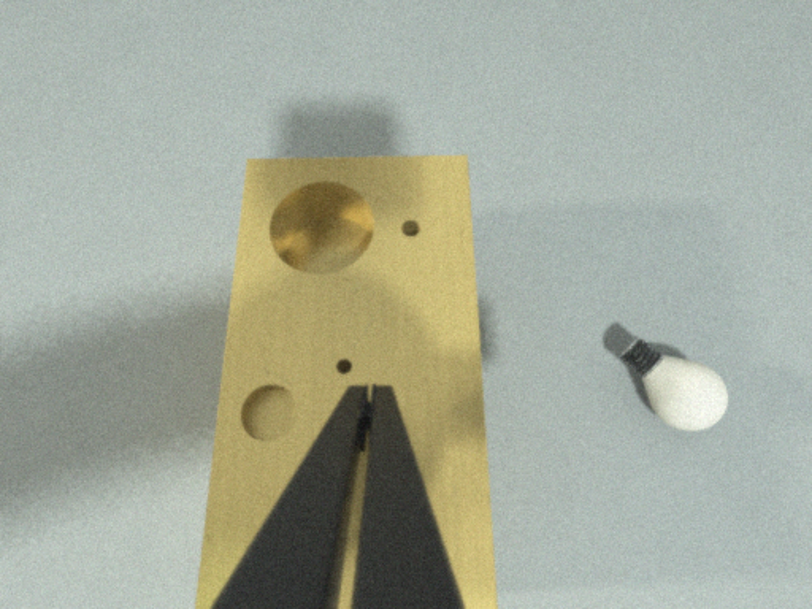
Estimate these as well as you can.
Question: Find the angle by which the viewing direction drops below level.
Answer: 69°

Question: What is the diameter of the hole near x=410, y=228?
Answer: 0.7 centimetres

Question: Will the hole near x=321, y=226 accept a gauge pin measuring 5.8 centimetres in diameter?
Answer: nope

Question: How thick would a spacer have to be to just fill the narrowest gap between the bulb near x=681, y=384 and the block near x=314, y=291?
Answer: 7.0 centimetres

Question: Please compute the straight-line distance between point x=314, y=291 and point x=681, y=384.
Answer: 15.5 centimetres

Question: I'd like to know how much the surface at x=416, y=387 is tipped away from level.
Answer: 0°

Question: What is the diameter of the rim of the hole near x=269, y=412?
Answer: 1.9 centimetres

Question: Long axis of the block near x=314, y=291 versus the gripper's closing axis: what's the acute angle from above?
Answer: 90°

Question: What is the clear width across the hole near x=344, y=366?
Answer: 0.5 centimetres

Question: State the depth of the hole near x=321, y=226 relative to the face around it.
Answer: 2.7 centimetres

